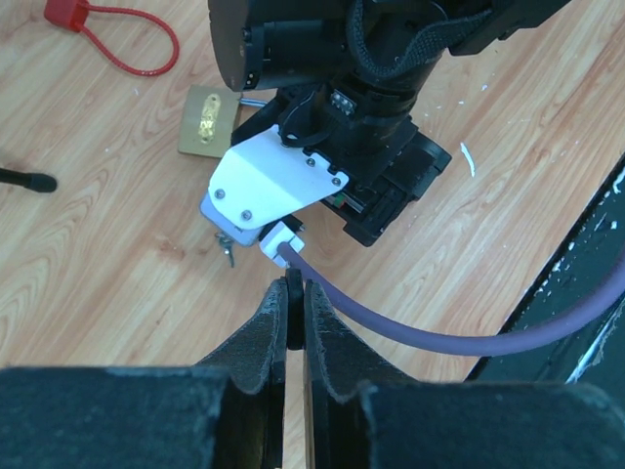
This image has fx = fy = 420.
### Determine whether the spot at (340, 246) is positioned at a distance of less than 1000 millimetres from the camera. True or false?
true

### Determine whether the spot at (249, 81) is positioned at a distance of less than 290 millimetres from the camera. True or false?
true

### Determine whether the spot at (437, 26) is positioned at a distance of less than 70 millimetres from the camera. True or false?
false

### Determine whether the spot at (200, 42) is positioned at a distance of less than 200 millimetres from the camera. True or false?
false

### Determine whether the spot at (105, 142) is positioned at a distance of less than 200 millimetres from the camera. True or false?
false

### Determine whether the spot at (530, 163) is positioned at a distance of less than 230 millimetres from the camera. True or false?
false

